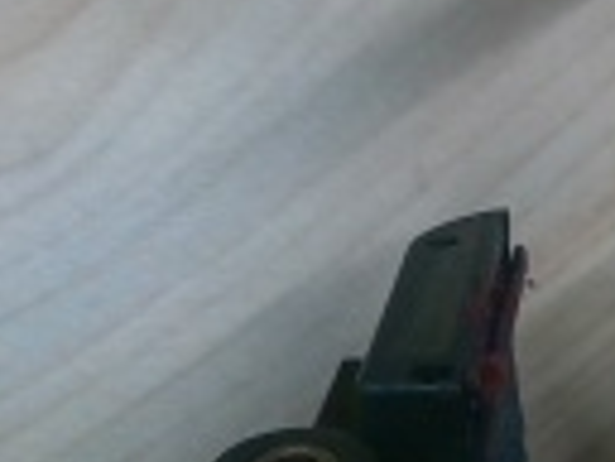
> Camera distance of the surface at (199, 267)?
Estimated at 14.3 centimeters.
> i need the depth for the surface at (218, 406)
Approximately 13.9 centimeters.
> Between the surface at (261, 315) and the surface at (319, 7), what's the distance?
Straight line: 4.3 centimeters.
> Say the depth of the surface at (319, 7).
Looks like 14.9 centimeters.
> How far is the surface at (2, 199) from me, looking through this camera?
About 15.1 centimeters.
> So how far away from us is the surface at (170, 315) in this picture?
About 14.3 centimeters from the camera.
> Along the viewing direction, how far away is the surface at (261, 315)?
The surface at (261, 315) sits about 14.0 centimeters away.
